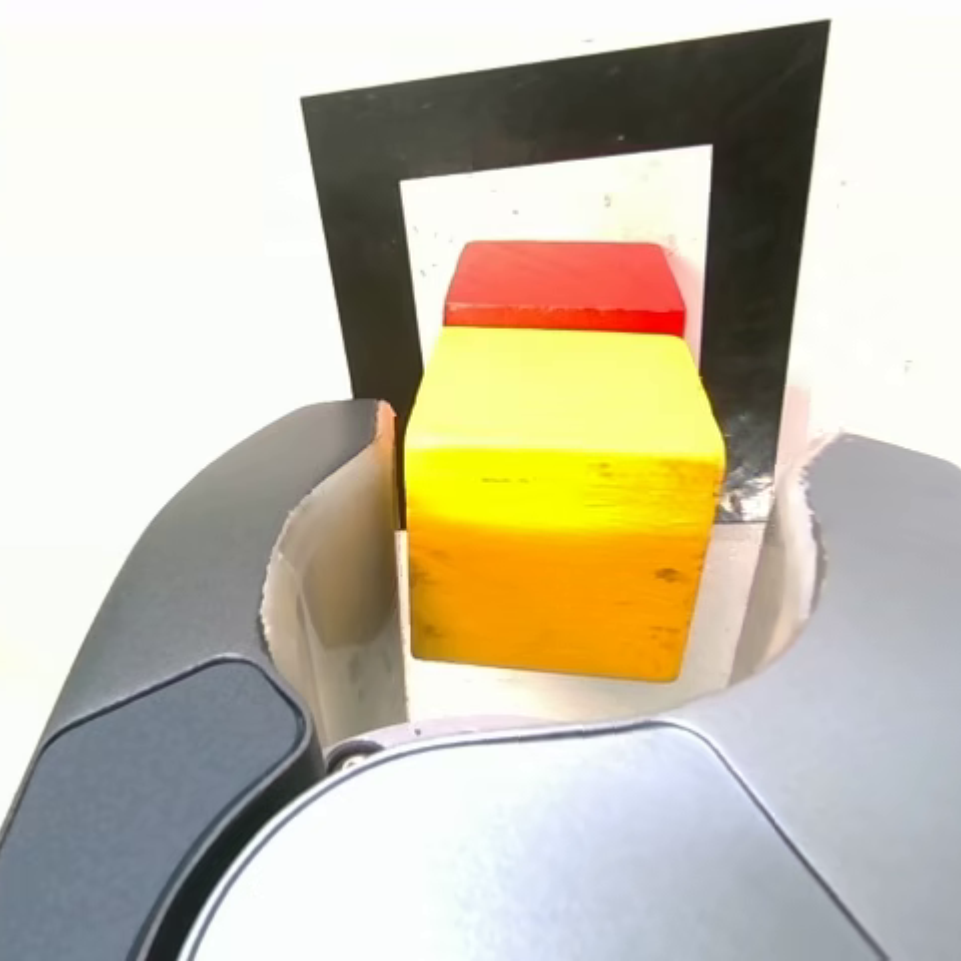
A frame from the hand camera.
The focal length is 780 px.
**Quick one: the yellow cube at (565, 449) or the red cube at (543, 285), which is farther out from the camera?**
The red cube

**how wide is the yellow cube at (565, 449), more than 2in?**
No

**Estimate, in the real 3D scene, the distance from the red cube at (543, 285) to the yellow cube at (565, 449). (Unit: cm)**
5.3cm

